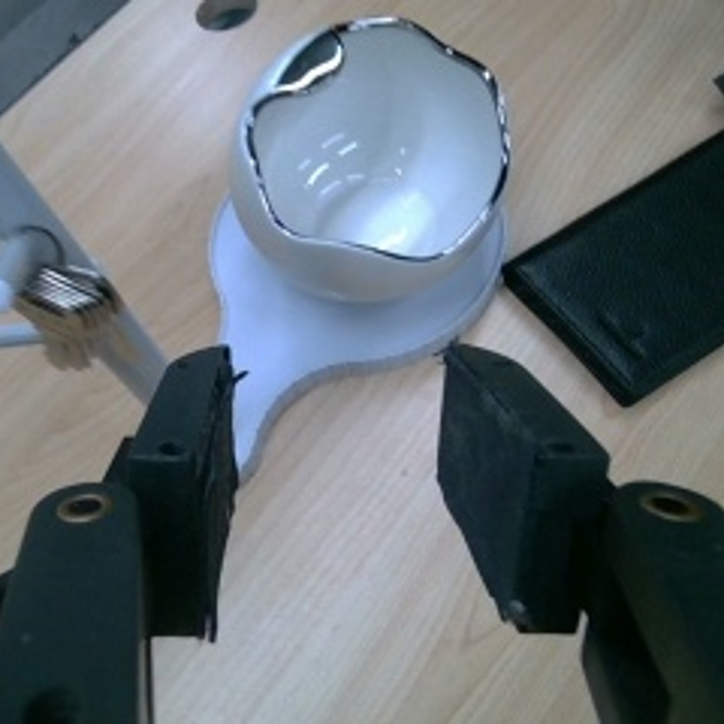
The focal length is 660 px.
If this photo were printed as a transparency, would the wallet at pixel 704,248 appear on the left or right when viewed face-up?
right
If the wallet at pixel 704,248 is the target, which direction of camera turn would correct the aim, left or right?
right
